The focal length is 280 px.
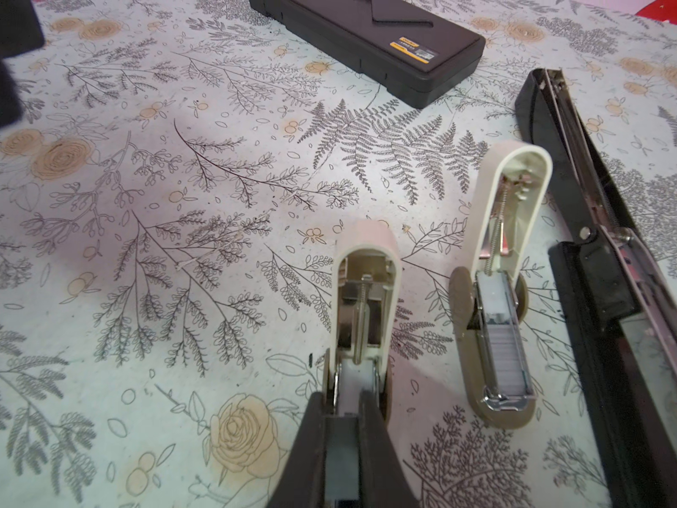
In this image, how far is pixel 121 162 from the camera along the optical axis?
0.662ft

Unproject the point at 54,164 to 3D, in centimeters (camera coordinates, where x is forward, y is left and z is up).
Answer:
(20.1, 19.9, 5.9)

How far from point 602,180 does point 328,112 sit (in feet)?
0.62

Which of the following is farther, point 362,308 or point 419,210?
point 419,210

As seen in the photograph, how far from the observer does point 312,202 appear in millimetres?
185

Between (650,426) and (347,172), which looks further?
(347,172)

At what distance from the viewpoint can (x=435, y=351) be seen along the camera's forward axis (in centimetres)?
14.0

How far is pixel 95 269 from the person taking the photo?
0.16 meters

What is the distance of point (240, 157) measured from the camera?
204 millimetres

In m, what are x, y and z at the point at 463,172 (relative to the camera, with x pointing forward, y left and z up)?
(0.198, -0.088, 0.054)

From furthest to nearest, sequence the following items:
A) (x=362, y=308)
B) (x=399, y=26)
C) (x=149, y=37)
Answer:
(x=149, y=37)
(x=399, y=26)
(x=362, y=308)

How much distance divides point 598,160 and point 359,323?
18.3cm

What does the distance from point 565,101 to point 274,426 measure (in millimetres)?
256

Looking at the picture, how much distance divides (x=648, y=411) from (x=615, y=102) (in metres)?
0.24

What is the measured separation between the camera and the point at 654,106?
23.3 cm

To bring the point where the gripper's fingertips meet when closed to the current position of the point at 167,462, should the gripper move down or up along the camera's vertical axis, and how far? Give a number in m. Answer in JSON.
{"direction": "down", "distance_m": 0.032}

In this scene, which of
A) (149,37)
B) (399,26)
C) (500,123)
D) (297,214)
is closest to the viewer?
(297,214)

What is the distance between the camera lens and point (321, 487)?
0.07 metres

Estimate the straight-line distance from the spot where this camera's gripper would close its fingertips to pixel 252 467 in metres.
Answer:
0.06

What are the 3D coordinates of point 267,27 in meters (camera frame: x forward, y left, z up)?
(0.296, 0.075, 0.224)

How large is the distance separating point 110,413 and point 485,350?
0.551ft

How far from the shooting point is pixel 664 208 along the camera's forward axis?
0.18 meters

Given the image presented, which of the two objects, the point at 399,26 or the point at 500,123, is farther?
the point at 399,26

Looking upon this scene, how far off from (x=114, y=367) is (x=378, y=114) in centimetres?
22.7

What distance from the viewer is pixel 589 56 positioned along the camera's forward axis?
27.0cm

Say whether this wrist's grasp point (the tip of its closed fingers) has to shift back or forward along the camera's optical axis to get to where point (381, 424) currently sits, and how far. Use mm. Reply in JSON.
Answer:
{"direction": "back", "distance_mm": 18}

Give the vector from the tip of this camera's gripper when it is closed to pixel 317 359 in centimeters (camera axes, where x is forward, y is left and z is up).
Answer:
(4.3, 1.0, 0.1)
